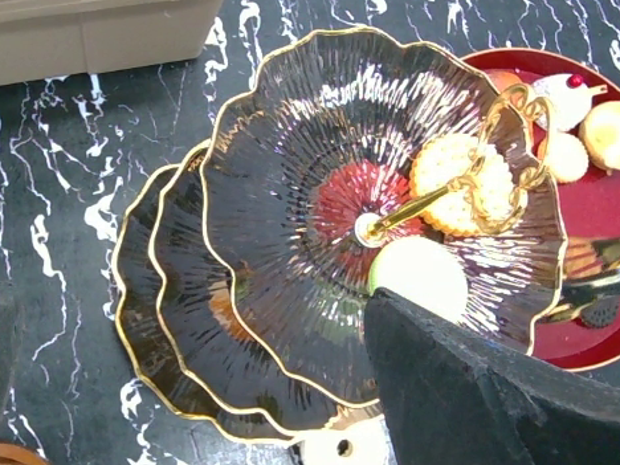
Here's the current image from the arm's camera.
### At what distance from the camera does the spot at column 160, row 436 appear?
45.0 centimeters

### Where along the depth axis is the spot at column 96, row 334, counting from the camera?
44.7 centimeters

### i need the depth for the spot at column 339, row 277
25.4 centimeters

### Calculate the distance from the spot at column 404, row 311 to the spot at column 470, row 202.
16.7 centimeters

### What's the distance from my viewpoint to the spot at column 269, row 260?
23.7 centimeters

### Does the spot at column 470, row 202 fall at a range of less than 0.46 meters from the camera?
Yes

